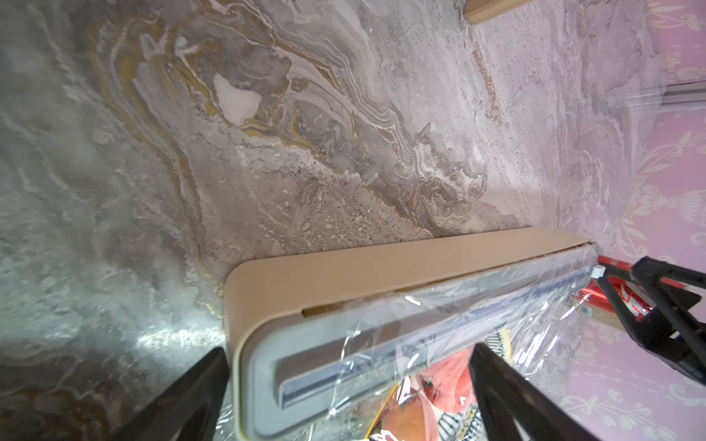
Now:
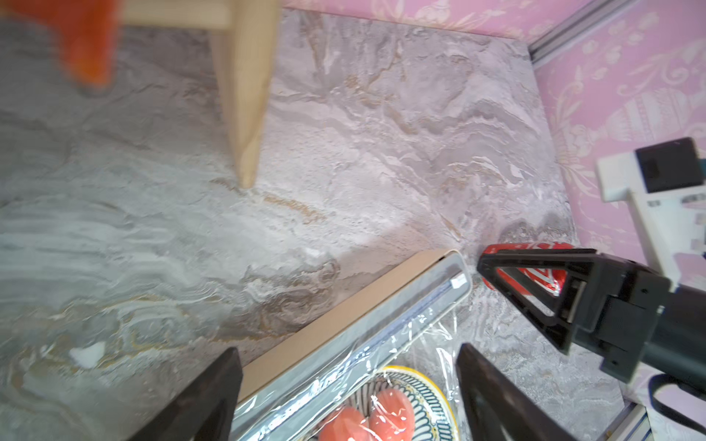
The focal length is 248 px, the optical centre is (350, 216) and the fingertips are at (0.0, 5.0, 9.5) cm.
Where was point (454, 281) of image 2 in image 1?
[595, 270]
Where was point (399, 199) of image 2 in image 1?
[547, 154]
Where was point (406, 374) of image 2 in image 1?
[501, 341]
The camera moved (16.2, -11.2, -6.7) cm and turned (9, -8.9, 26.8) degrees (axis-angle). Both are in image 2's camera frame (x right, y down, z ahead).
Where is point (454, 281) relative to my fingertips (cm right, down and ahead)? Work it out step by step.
Match in image 1: (595, 270)
Lens distortion: small
Corrected for the turn = (595, 270) rotated by (-9, 8.9, -26.8) degrees = (696, 172)
Parallax in x = 696 - 454 = 242 px
Pixels from centre = 696 - 350 = 346 px
Depth = (focal length * move right - pixels from centre * move ahead) / parallax = (248 * 16.2 - 346 * (-6.7)) / 242 = (4017.6 - (-2318.2)) / 242 = 6335.8 / 242 = 26.2 cm
Right of the camera ≈ 11.0 cm
Down from the camera ≈ 6.5 cm
From the fingertips = (right, down, depth) - fingertips = (11.0, 6.5, 26.2) - (0.0, 5.0, 9.5) = (11.0, 1.5, 16.7) cm
Between the fingers? no
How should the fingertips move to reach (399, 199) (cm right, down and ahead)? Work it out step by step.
Match in image 1: (547, 154)
Lens distortion: small
Corrected for the turn = (547, 154) rotated by (-9, 8.9, -26.8) degrees = (556, 91)
Parallax in x = 556 - 399 = 157 px
Pixels from centre = 556 - 350 = 206 px
Depth = (focal length * move right - pixels from centre * move ahead) / parallax = (248 * 16.2 - 206 * (-6.7)) / 157 = (4017.6 - (-1380.2)) / 157 = 5397.8 / 157 = 34.4 cm
Right of the camera = (x - centre x) * depth / focal length = (399 - 350) * 34.4 / 248 = 6.8 cm
Down from the camera = (y - centre y) * depth / focal length = (199 - 216) * 34.4 / 248 = -2.4 cm
From the fingertips = (right, down, depth) - fingertips = (6.8, -2.4, 34.4) - (0.0, 5.0, 9.5) = (6.8, -7.4, 24.9) cm
Between the fingers? no
